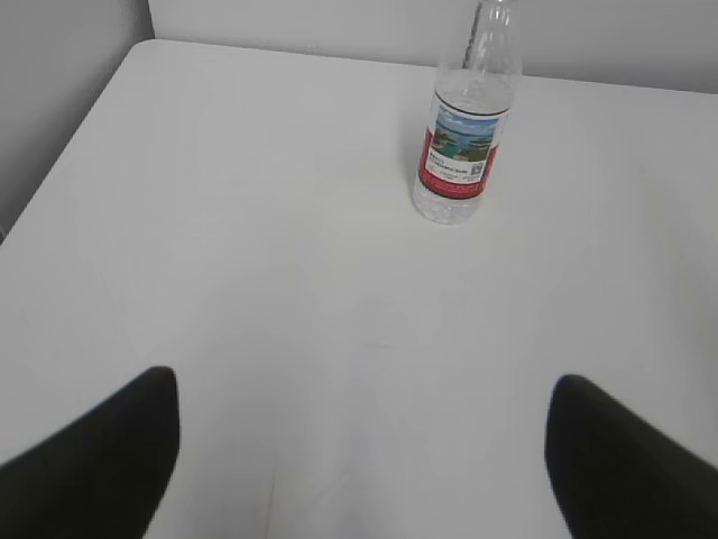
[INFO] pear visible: No.
[INFO] bottle pixel: (x=462, y=135)
[INFO] foreground pick, the surface at (x=416, y=109) vs the surface at (x=94, y=445): The surface at (x=94, y=445).
